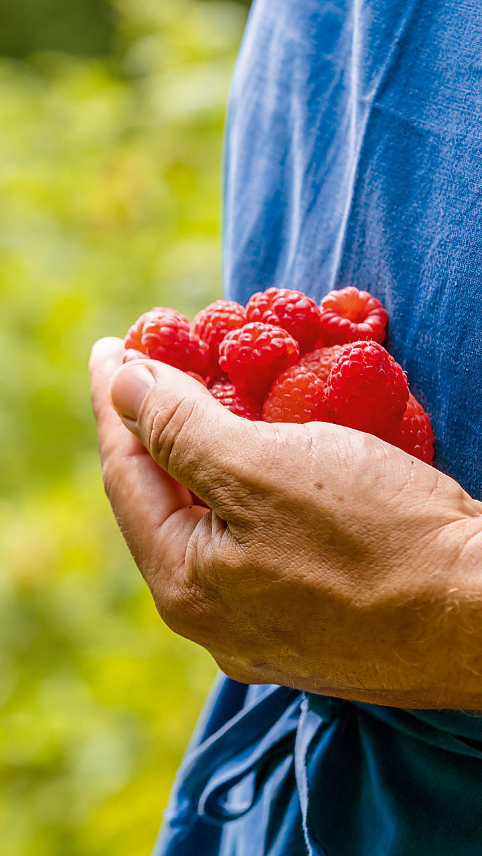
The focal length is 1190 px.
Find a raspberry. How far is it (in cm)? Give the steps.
Position in the image: (366, 388)
Edges: (357, 342), (375, 433)
Size in the image = √((375 - 357)² + (433 - 342)²) = 93 px
Physical size ≈ 2.3 cm
Depth = focal length · physical size / size in the image = 1190 · 2.3 / 93 = 29.4 cm
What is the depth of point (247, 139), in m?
0.386
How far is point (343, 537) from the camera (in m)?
0.273
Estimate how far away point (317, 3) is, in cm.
35.7
